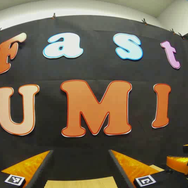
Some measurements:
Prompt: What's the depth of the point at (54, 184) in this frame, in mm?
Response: 438 mm

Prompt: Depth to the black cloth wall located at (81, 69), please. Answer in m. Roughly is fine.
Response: 0.60 m

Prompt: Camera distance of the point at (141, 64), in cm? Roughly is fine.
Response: 64 cm

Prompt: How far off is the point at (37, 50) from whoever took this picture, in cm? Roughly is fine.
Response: 59 cm

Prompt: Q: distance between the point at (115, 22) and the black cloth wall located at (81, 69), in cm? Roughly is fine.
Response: 55 cm

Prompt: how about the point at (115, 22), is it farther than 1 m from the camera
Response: no

